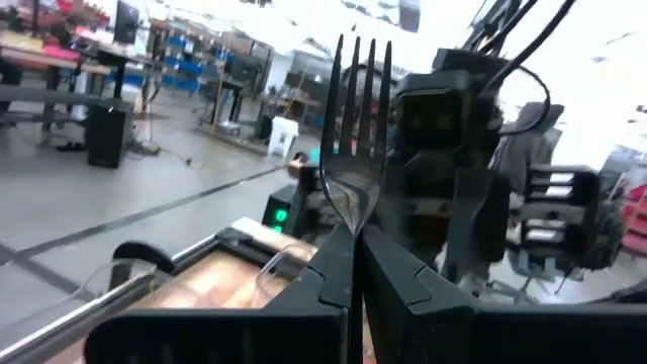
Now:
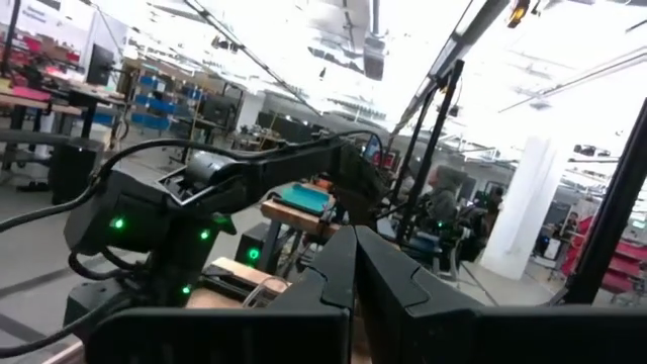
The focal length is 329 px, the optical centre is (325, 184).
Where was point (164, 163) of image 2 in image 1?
[194, 125]
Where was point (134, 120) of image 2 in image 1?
[165, 82]
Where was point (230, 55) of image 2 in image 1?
[258, 9]
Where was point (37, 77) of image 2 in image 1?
[67, 37]
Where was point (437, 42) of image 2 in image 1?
out of view
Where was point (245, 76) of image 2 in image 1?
[273, 34]
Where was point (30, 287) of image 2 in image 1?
[70, 242]
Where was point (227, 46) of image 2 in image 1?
[254, 0]
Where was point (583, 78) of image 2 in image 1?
out of view
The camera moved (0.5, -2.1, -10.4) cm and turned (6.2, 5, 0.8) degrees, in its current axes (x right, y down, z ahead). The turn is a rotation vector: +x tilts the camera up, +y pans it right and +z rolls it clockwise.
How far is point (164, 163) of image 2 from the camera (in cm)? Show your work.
Match in image 1: (194, 125)
Lens distortion: small
Corrected for the turn = (194, 125) rotated by (-6.2, -5, -0.8) degrees = (161, 162)
Disparity in x = 161 - 164 = -3 px, too small to triangulate
Depth ≈ 534.2 cm
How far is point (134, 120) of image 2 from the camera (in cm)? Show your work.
Match in image 1: (165, 82)
Lens distortion: small
Corrected for the turn = (165, 82) rotated by (-6.2, -5, -0.8) degrees = (132, 119)
Disparity in x = 132 - 134 = -2 px, too small to triangulate
Depth ≈ 557.4 cm
